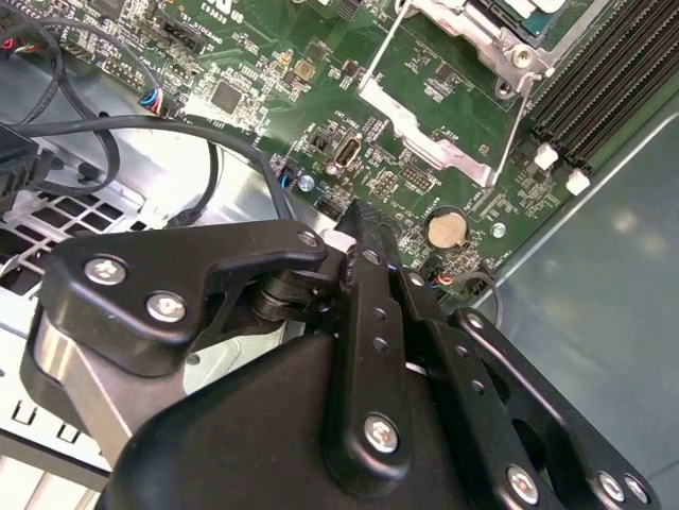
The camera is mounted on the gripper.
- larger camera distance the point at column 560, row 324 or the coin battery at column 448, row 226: the coin battery at column 448, row 226
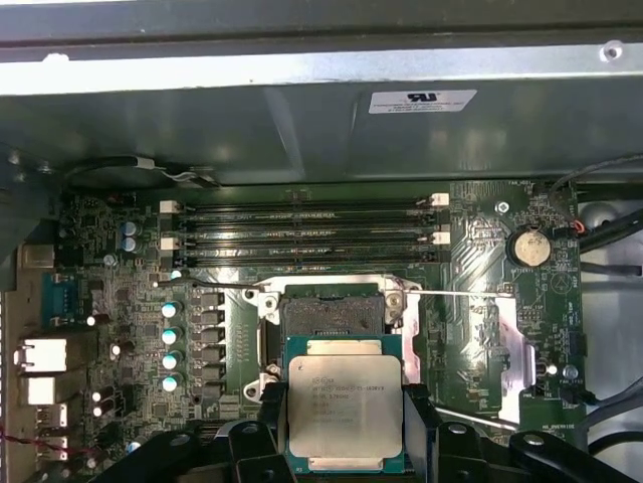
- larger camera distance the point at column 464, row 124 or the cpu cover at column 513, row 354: the cpu cover at column 513, row 354
